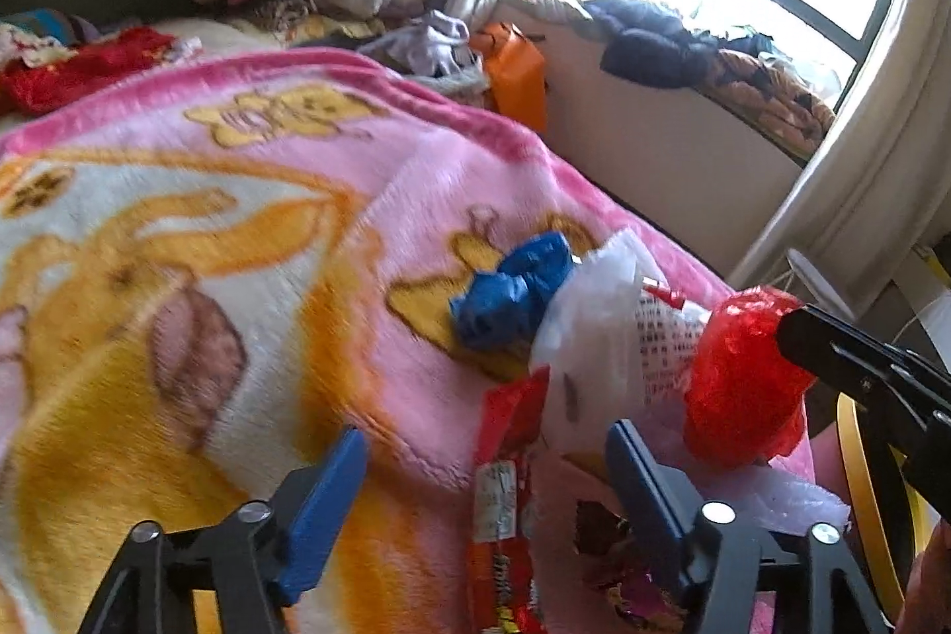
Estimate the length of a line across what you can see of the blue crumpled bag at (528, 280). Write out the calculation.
Real span ≈ 7.4 cm
Endpoints: (466, 348), (566, 240)
Apparent span = √((566 - 466)² + (348 - 240)²) = 147 px
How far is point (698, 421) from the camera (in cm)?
13.1
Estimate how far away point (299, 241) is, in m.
0.217
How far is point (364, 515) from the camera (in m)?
0.129
